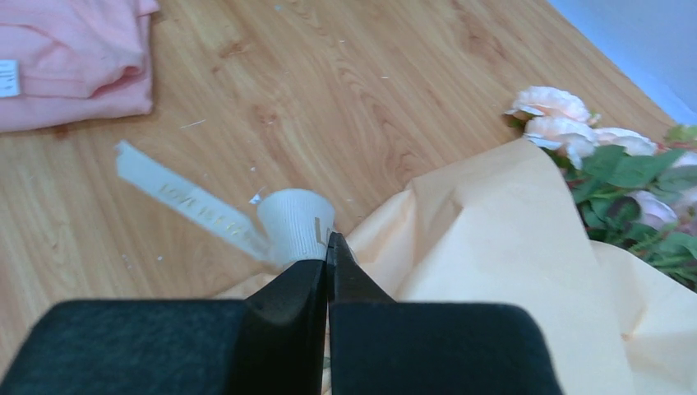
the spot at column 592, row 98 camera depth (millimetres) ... 421
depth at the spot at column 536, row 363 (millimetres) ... 30
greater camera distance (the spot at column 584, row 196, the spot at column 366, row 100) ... spot at column 366, row 100
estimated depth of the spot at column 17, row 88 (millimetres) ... 283
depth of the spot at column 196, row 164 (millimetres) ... 305
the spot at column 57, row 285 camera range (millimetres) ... 251
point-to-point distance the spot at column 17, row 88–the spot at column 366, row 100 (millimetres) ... 298
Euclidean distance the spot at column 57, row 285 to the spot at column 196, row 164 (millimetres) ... 132
